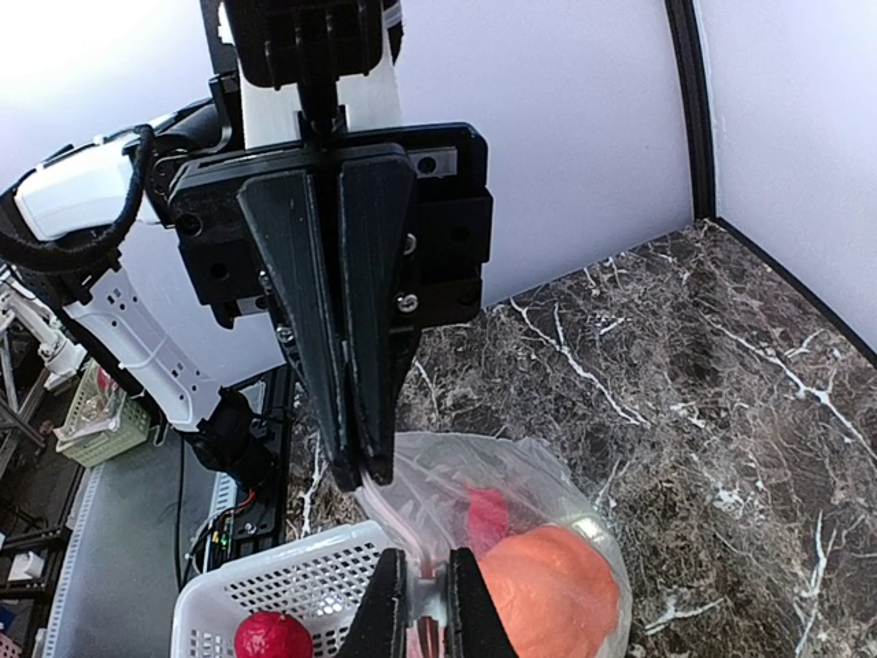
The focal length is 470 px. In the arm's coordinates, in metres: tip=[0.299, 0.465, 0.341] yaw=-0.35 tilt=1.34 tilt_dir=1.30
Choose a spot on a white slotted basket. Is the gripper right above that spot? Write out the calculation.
White slotted basket: at (311, 579)
Where the gripper would land: (427, 568)
Offset right in the picture: about -0.201 m
Offset up in the picture: about 0.104 m (measured parallel to the ground, though from here the point appears below the landing spot)
Picture right, in the arm's axes = (cos(yaw), sin(yaw)) = (cos(-0.35), sin(-0.35)) = (0.939, -0.343)
Picture up, in the arm's axes = (-sin(yaw), cos(yaw)) = (0.343, 0.939)
Move = offset right * picture right + offset up * picture up = -0.201 * (0.939, -0.343) + 0.104 * (0.343, 0.939) = (-0.153, 0.167) m
Goal = tip + move = (0.299, 0.465) + (-0.153, 0.167) = (0.146, 0.632) m
Distance to move = sqrt((-0.153)^2 + 0.167^2) = 0.226 m
Lined up (within 0.02 m)? 0.226 >= 0.02, so no
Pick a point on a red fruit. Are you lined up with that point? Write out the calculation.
Red fruit: at (266, 634)
Where the gripper would land: (427, 568)
Offset right in the picture: about -0.240 m
Offset up in the picture: about 0.050 m (measured parallel to the ground, though from here the point appears below the landing spot)
Picture right, in the arm's axes = (cos(yaw), sin(yaw)) = (cos(-0.35), sin(-0.35)) = (0.939, -0.343)
Picture up, in the arm's axes = (-sin(yaw), cos(yaw)) = (0.343, 0.939)
Move = offset right * picture right + offset up * picture up = -0.240 * (0.939, -0.343) + 0.050 * (0.343, 0.939) = (-0.208, 0.129) m
Goal = tip + move = (0.299, 0.465) + (-0.208, 0.129) = (0.091, 0.594) m
Distance to move = sqrt((-0.208)^2 + 0.129^2) = 0.245 m
Lined up (within 0.02 m)? 0.245 >= 0.02, so no
